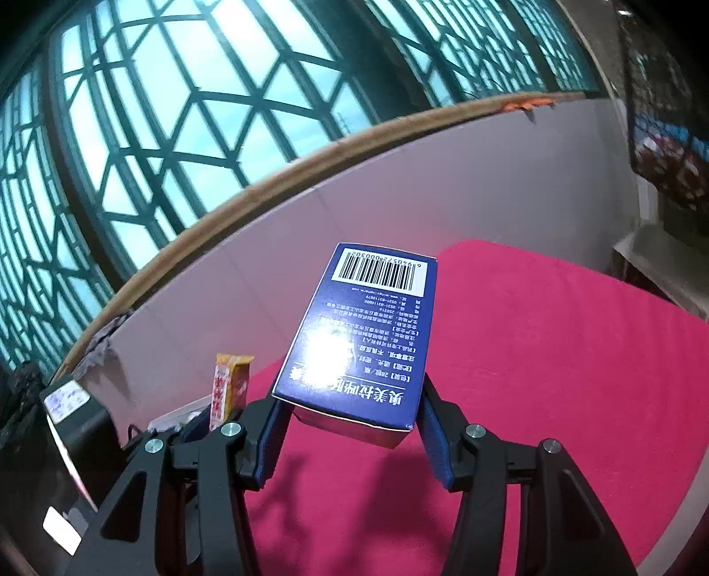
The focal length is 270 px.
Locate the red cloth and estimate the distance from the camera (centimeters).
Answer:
(554, 377), 22.6 centimeters

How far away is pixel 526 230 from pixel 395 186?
17.43 inches

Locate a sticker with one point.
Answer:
[71,408]

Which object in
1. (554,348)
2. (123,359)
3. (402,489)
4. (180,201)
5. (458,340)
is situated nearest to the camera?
(402,489)

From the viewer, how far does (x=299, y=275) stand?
49.8 cm

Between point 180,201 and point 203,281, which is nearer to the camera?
point 203,281

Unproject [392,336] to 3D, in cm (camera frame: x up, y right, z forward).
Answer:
(-1.1, 1.6, 10.0)

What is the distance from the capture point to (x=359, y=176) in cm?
47.0

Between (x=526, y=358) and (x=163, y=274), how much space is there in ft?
2.011

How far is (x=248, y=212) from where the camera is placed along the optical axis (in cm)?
47.2

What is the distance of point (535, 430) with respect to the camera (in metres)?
0.197

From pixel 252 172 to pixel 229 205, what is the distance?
229 millimetres

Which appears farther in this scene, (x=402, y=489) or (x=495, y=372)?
(x=495, y=372)

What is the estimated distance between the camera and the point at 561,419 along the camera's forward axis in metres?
0.187

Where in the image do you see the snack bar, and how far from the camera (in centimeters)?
[231,386], 19.0 centimeters

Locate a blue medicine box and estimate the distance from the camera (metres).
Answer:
(359, 332), 0.101 metres

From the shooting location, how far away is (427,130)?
20.60 inches

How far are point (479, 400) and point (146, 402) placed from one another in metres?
0.659

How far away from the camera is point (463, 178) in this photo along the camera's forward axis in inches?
21.04

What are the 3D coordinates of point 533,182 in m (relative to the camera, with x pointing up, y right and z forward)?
(0.361, 0.538, 0.604)

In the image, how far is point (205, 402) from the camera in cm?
46.3
